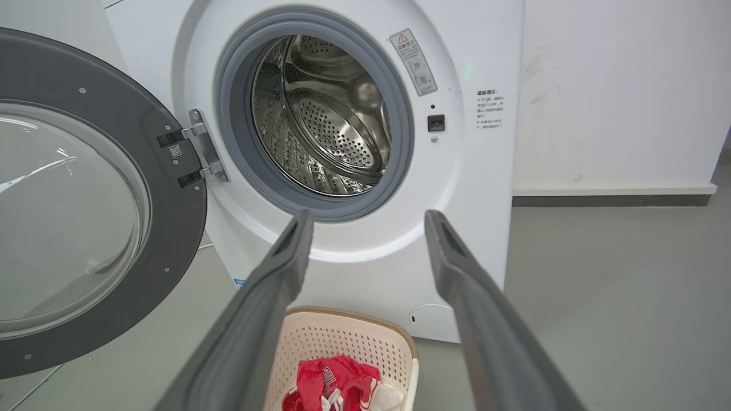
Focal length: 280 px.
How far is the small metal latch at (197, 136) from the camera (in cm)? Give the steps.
Actual span ≈ 11.2 cm
Endpoints: (189, 115), (213, 175)
Apparent span = √((213 − 189)² + (175 − 115)²) = 65 px
Distance from the camera = focal length × actual span / apparent span = 280 × 11.2 / 65 = 48.2 cm
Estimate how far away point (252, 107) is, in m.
0.526
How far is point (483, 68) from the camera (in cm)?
31.4
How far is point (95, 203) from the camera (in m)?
0.395
